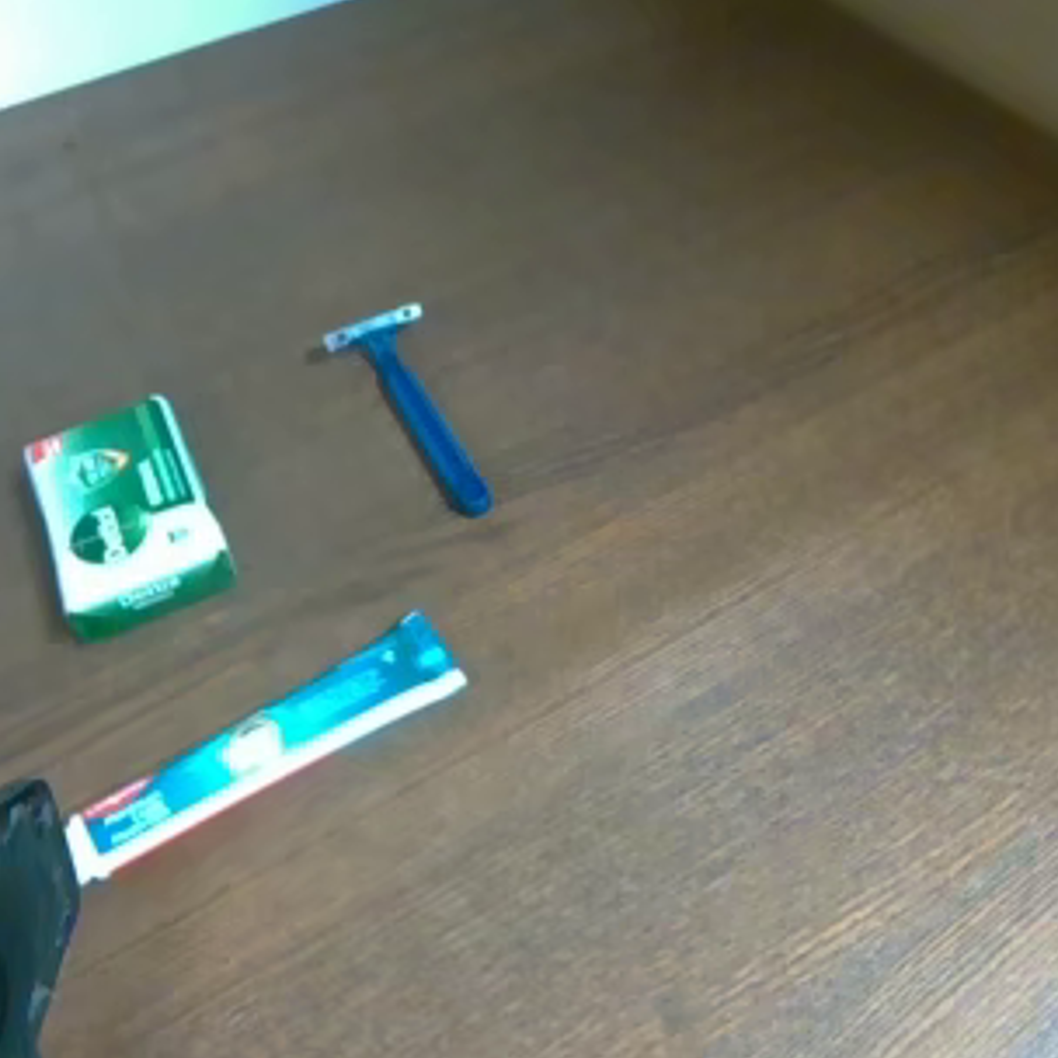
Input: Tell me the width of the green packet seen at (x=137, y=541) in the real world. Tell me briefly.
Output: The real width of the green packet seen at (x=137, y=541) is roughly 5.6 cm.
